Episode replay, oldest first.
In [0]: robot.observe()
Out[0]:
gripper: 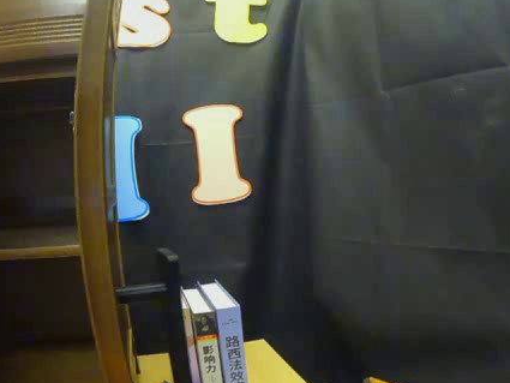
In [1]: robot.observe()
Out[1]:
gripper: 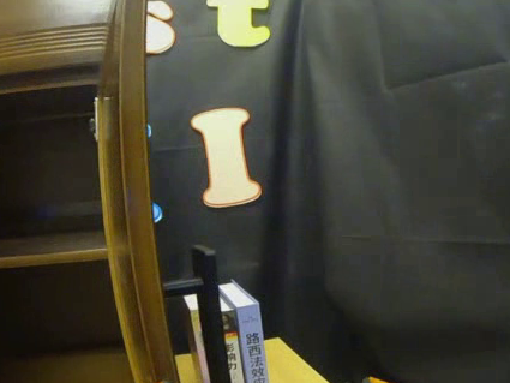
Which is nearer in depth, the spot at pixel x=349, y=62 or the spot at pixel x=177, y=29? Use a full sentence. Of the spot at pixel x=177, y=29 and the spot at pixel x=349, y=62, the one nearer the lens is the spot at pixel x=349, y=62.
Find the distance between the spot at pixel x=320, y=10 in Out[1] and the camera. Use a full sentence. Measured from the camera, the spot at pixel x=320, y=10 in Out[1] is 107.3 cm away.
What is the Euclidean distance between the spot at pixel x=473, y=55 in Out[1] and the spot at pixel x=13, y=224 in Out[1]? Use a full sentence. Taking depth into account, the spot at pixel x=473, y=55 in Out[1] and the spot at pixel x=13, y=224 in Out[1] are 94.3 cm apart.
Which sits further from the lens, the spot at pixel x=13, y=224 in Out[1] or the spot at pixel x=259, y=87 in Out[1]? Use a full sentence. When the spot at pixel x=259, y=87 in Out[1] and the spot at pixel x=13, y=224 in Out[1] are compared by camera distance, the farther is the spot at pixel x=259, y=87 in Out[1].
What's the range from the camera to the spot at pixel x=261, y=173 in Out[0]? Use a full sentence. The spot at pixel x=261, y=173 in Out[0] sits 114.6 cm from the camera.
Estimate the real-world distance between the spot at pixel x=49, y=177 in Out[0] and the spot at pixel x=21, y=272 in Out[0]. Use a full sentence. The segment joining the spot at pixel x=49, y=177 in Out[0] and the spot at pixel x=21, y=272 in Out[0] has a length of 22.6 cm.
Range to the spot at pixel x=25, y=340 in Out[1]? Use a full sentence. Seen from the camera, the spot at pixel x=25, y=340 in Out[1] lies at a depth of 65.4 cm.
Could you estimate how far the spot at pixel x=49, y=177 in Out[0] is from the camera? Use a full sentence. The spot at pixel x=49, y=177 in Out[0] has a depth from the camera of 63.8 cm.
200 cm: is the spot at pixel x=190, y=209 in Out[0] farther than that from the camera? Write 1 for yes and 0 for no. 0
